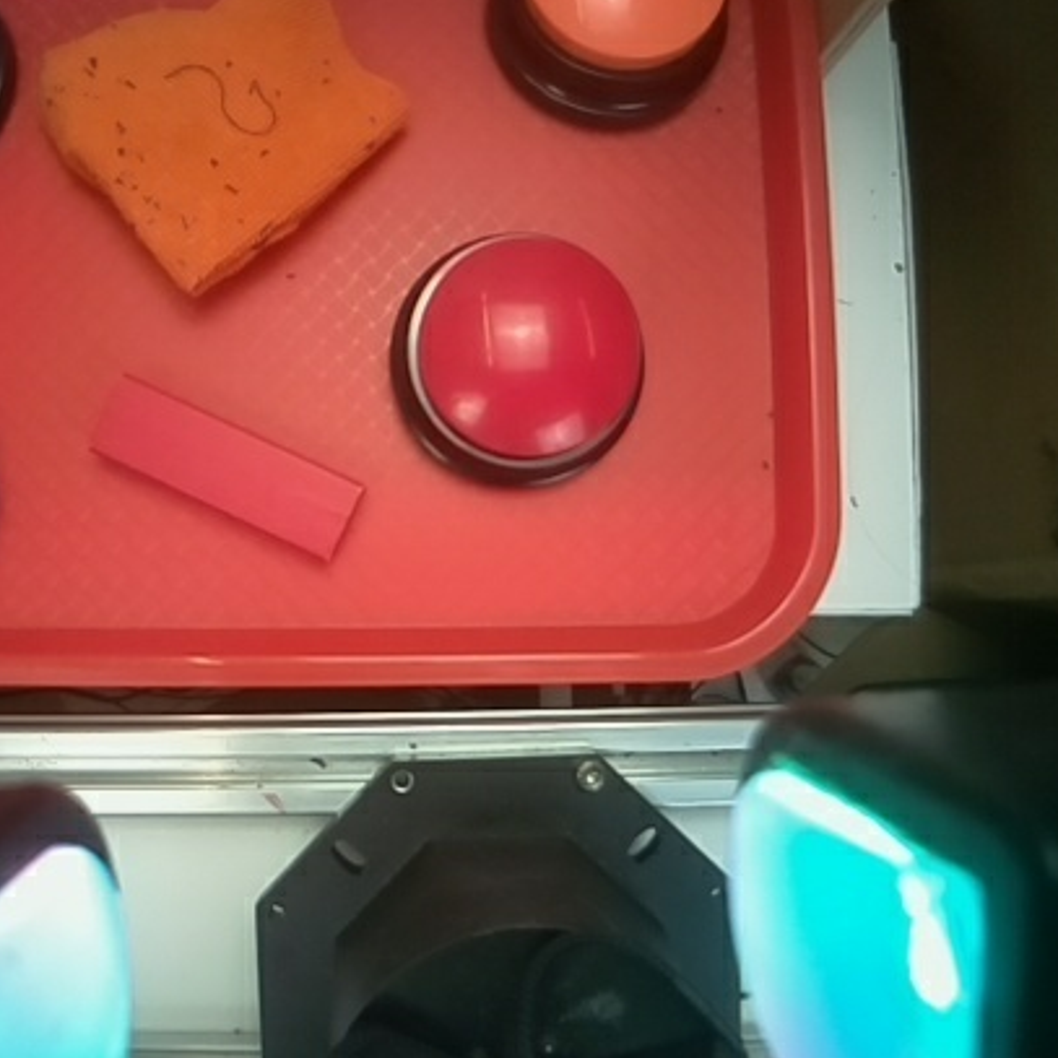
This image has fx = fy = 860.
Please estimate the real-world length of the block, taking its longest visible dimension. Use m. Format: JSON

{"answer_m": 0.086}

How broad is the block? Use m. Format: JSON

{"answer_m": 0.026}

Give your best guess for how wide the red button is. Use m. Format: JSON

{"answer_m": 0.074}

